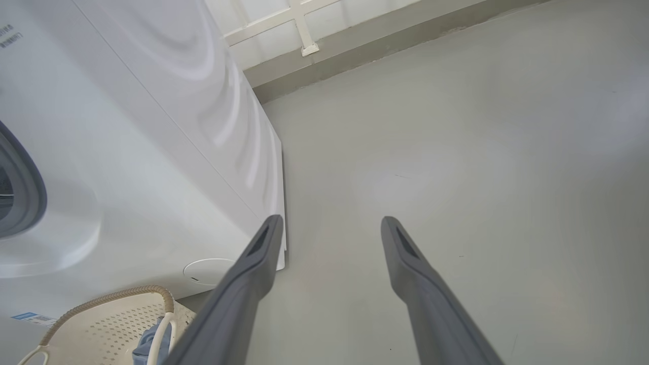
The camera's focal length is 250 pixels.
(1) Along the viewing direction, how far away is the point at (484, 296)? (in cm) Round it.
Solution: 34
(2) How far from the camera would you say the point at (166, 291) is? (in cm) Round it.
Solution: 36
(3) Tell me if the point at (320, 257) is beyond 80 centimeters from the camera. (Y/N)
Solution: N
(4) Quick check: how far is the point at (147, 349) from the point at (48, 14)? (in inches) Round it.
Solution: 15
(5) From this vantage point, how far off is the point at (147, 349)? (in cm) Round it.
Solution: 33
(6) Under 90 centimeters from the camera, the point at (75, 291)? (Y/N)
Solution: Y
